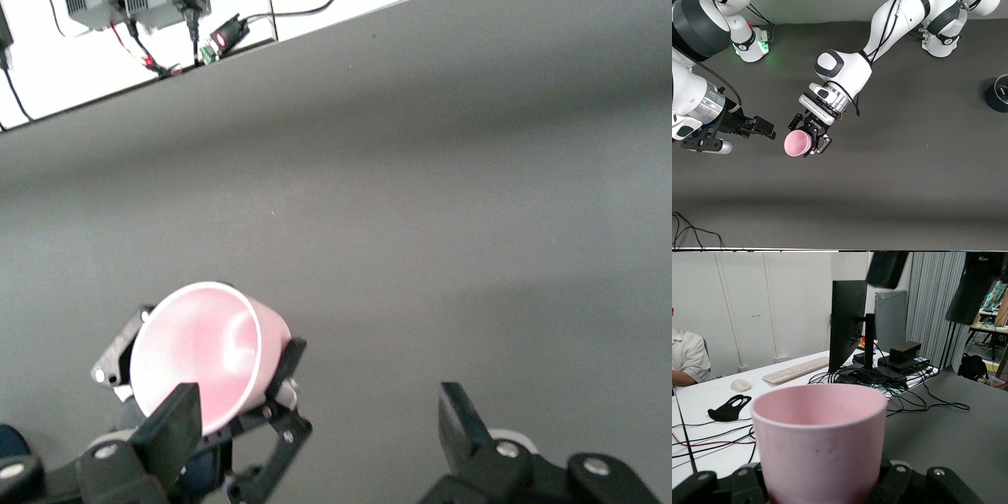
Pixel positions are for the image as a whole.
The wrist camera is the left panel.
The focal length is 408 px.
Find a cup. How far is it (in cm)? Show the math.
Location: (200, 352)
Edge pixels: (140, 330), (269, 385)
Apparent size = √((269 - 140)² + (385 - 330)²) = 140 px
True size ≈ 8.9 cm
Distance = focal length × true size / apparent size = 408 × 8.9 / 140 = 25.9 cm
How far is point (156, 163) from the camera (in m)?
0.678
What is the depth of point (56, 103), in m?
0.733
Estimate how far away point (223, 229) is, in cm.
65.3
